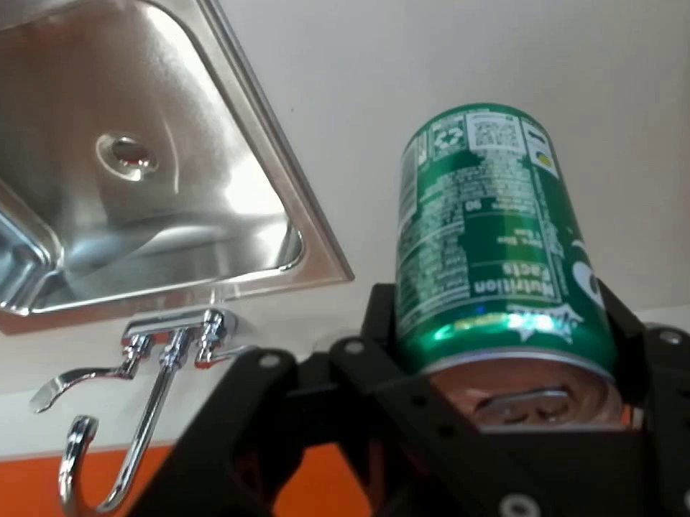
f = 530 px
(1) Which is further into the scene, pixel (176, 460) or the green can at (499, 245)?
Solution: the green can at (499, 245)
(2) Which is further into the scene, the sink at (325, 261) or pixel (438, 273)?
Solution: the sink at (325, 261)
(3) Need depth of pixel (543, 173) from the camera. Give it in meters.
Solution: 0.150 meters
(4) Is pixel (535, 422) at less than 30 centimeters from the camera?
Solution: yes
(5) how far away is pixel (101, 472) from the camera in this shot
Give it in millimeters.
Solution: 703 millimeters
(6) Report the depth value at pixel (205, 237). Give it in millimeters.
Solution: 661 millimeters
